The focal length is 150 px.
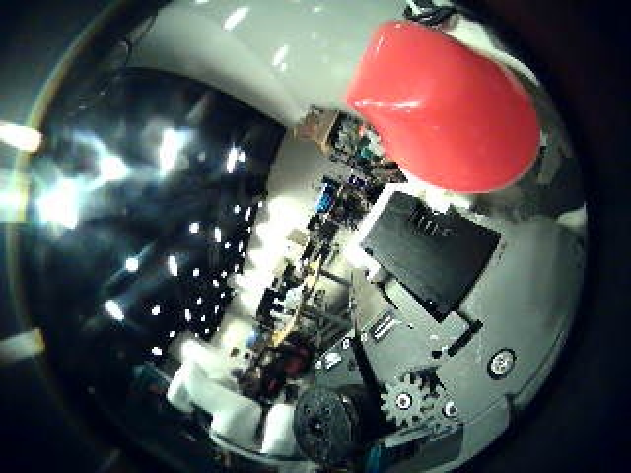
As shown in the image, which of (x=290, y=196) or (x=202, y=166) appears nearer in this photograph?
(x=202, y=166)

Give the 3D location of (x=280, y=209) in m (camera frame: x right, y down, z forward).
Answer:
(-1.397, -1.018, 6.245)

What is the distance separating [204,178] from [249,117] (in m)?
2.255

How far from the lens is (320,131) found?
1.672m

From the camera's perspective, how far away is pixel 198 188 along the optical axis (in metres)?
3.228

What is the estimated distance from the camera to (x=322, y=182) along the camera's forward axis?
492.8 centimetres

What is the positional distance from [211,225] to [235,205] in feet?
3.775

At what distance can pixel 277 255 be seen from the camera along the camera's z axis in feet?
21.658

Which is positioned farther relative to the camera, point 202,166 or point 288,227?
point 288,227

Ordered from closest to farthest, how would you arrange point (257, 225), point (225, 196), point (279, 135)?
point (225, 196)
point (279, 135)
point (257, 225)

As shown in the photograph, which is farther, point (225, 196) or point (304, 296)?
point (225, 196)

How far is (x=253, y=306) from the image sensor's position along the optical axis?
6.895m

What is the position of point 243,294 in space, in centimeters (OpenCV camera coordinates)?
(-364.3, 316.7, 698.4)

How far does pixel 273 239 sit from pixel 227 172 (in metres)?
3.446

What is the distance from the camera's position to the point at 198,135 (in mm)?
2424

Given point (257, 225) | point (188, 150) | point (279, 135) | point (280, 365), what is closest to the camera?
point (280, 365)

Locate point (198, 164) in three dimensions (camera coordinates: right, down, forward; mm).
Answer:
(-2855, -1712, 2879)

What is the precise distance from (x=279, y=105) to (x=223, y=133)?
1806mm

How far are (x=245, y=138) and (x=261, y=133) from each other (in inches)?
29.89

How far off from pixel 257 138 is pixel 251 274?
6130mm

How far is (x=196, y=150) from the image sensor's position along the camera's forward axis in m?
2.609

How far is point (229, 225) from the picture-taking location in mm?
5214

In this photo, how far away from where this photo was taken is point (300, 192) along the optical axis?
584.9cm
